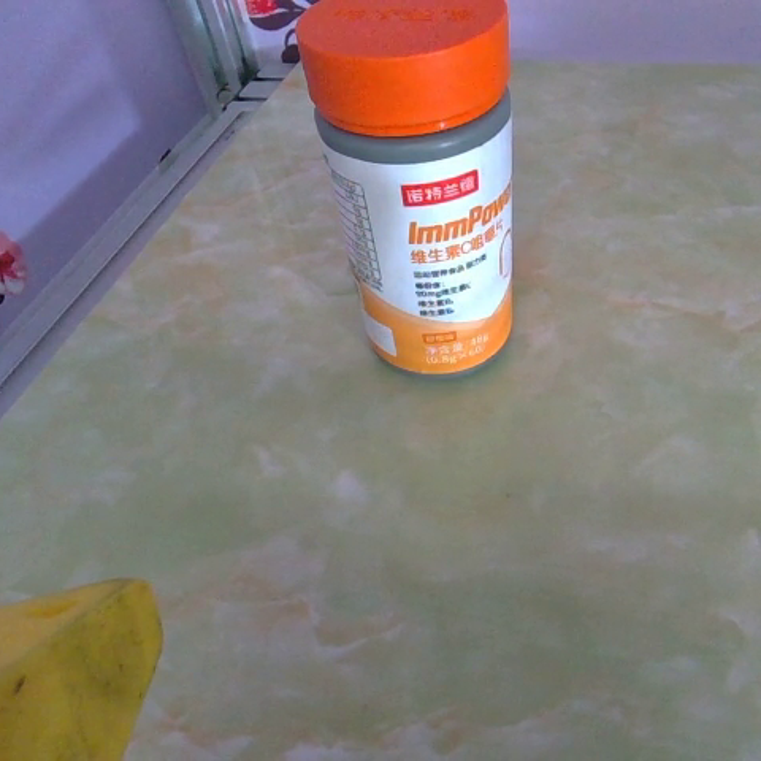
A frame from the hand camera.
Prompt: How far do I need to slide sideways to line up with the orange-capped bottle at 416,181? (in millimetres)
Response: Left 14mm.

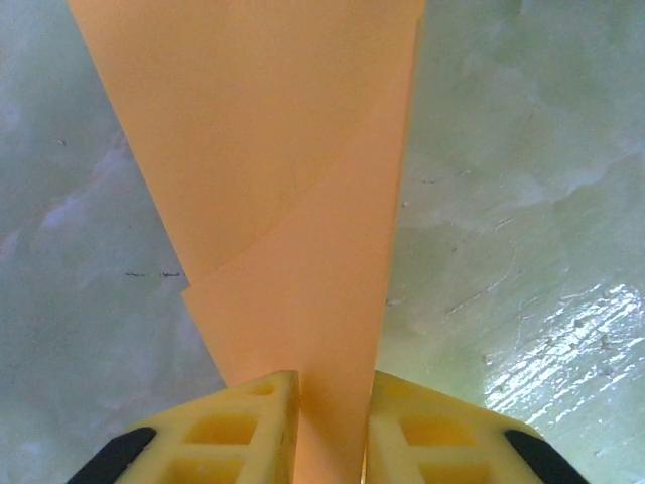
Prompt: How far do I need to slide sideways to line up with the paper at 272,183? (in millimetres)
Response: Left 16mm.

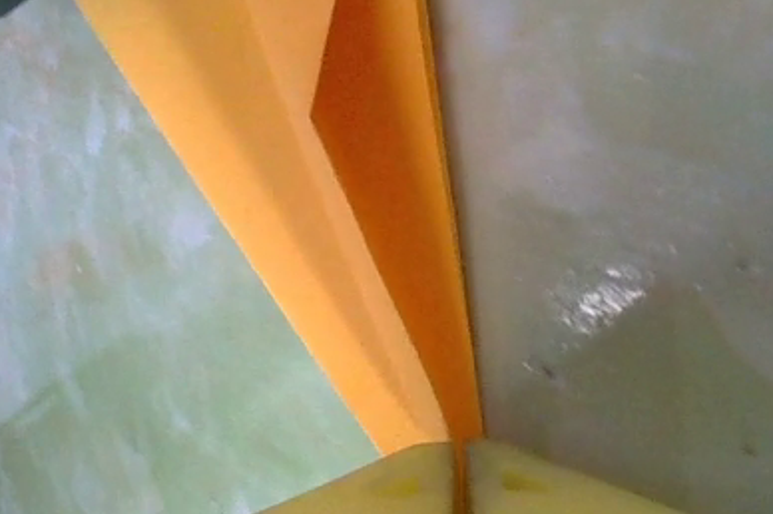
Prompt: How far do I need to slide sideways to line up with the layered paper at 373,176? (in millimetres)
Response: Left 11mm.

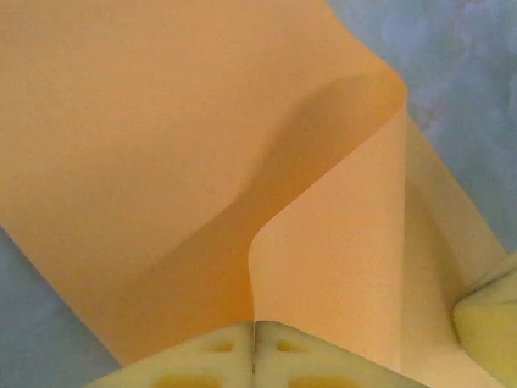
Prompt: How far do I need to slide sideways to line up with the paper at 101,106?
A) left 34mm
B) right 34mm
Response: A

